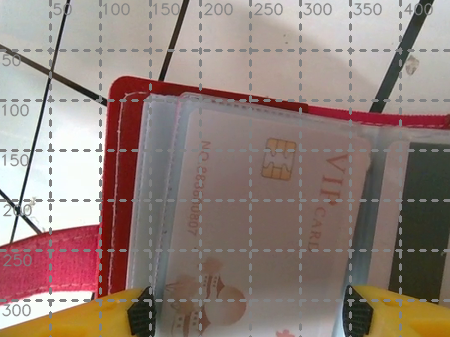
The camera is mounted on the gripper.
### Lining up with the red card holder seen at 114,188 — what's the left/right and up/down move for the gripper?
left 36mm, then up 31mm

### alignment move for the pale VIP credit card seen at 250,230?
right 0mm, then up 20mm

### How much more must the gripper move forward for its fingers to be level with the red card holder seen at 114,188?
about 11mm

